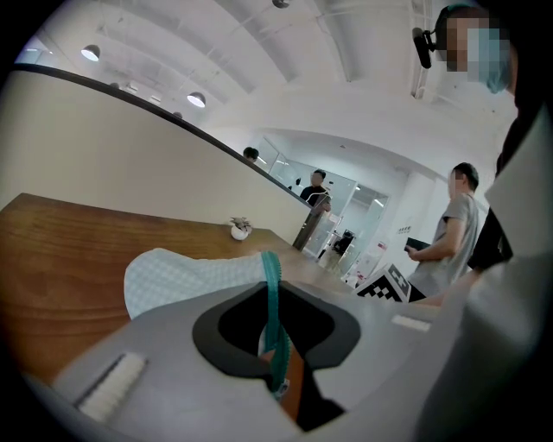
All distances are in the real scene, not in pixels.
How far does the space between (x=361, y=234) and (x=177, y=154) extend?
3911 millimetres

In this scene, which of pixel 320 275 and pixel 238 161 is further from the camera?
pixel 320 275

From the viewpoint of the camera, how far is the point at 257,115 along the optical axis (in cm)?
266.8

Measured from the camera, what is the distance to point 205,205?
41.4 centimetres

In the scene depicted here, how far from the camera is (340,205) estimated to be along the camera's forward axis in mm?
3241

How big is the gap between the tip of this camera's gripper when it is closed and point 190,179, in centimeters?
38.0

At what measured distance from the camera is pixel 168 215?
329 millimetres

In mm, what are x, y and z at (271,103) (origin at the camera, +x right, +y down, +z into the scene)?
(-43, -2713, 2473)

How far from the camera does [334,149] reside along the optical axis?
331.3cm

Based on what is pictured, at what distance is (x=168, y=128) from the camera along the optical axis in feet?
0.746

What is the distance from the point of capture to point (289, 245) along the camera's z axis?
682 millimetres

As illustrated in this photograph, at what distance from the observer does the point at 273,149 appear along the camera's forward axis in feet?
12.517

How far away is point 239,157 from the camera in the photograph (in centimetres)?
43.0

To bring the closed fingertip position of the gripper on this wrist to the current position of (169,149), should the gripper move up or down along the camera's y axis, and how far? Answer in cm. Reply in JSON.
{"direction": "up", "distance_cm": 22.9}

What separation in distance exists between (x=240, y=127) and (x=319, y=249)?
3.899 m

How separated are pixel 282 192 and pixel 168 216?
0.563 m

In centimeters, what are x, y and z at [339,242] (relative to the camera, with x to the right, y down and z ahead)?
(198.5, 72.5, 367.1)

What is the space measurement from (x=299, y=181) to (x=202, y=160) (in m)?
3.882

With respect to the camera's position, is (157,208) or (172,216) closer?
(157,208)

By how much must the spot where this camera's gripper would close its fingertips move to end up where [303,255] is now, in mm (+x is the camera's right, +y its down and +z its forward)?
(145, 138, 528)

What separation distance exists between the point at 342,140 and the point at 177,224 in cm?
228.3

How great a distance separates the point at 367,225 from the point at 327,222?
1.132 metres

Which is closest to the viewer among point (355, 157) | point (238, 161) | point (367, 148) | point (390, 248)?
point (238, 161)

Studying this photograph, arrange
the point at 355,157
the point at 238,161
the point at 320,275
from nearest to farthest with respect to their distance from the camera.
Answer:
1. the point at 238,161
2. the point at 320,275
3. the point at 355,157

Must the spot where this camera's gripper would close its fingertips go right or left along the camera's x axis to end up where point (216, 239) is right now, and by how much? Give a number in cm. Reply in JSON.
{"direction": "left", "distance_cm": 18.5}

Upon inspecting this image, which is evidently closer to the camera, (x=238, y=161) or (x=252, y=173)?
(x=238, y=161)

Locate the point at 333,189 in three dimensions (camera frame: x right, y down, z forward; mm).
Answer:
(1665, -798, 3364)
